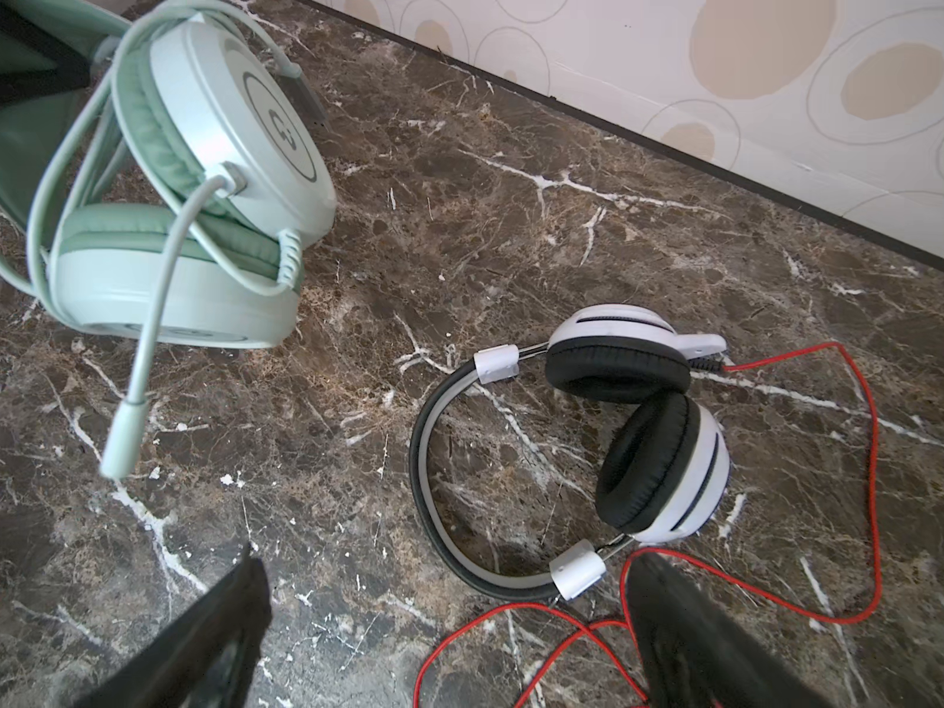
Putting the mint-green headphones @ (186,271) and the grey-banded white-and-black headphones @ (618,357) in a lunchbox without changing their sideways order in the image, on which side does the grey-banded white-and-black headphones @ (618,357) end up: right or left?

Right.

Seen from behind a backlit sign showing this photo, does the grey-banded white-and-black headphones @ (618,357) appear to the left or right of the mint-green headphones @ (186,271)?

Left.

